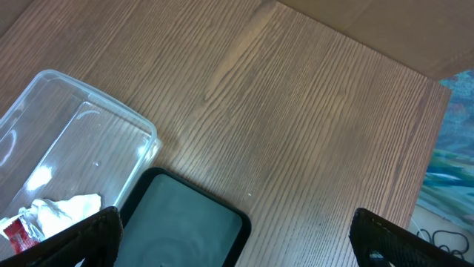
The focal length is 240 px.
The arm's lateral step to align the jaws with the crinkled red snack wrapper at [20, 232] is 32.7 cm to the left.
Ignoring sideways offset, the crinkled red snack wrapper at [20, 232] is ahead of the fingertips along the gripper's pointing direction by 19.2 cm.
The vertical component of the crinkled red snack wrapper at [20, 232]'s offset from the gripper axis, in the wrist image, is 21.7 cm down.
